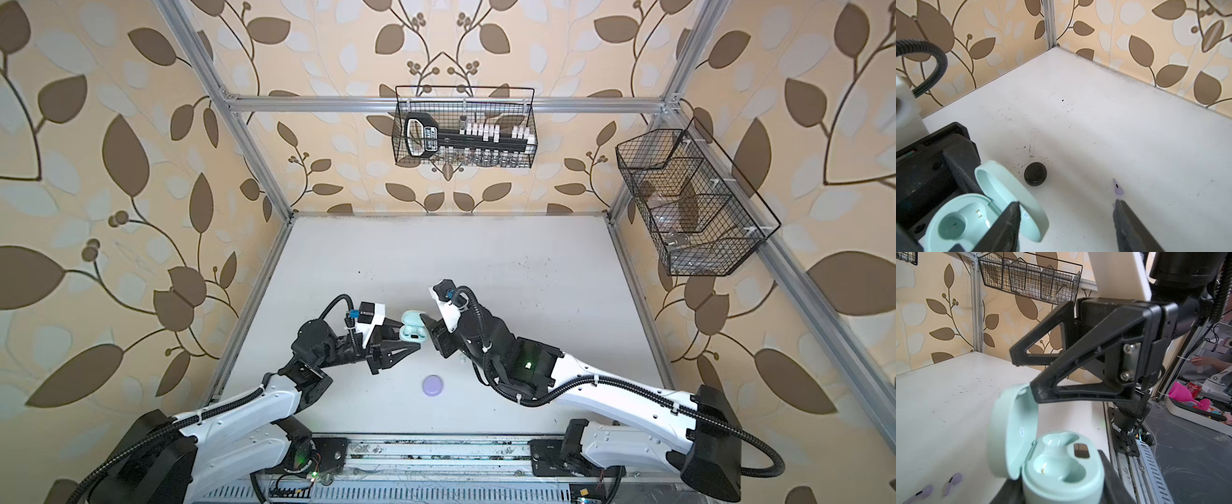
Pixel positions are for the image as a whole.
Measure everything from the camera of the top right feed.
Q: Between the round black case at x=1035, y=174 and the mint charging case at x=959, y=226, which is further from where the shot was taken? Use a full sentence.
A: Between the round black case at x=1035, y=174 and the mint charging case at x=959, y=226, the one that lies farther from the camera is the round black case.
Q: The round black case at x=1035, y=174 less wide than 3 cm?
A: no
